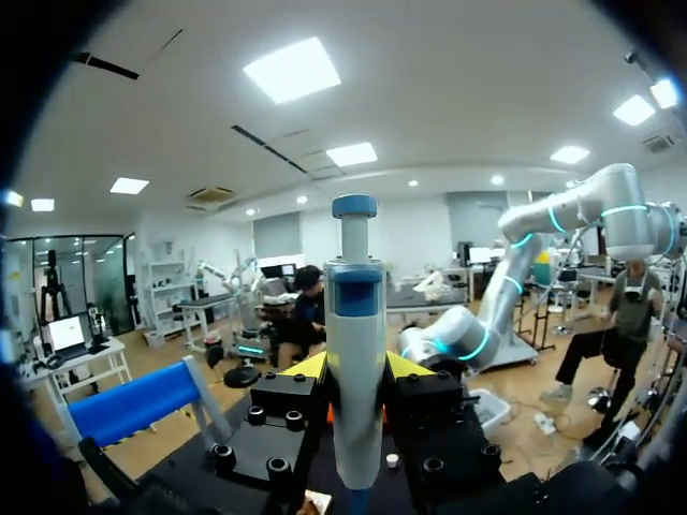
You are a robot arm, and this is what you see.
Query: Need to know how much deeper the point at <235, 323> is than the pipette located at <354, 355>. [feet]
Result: 12.1 feet
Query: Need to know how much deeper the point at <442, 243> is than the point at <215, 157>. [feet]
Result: 9.1 feet
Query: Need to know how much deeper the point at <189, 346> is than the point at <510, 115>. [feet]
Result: 3.8 feet
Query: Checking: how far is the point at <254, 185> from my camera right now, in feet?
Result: 11.6 feet
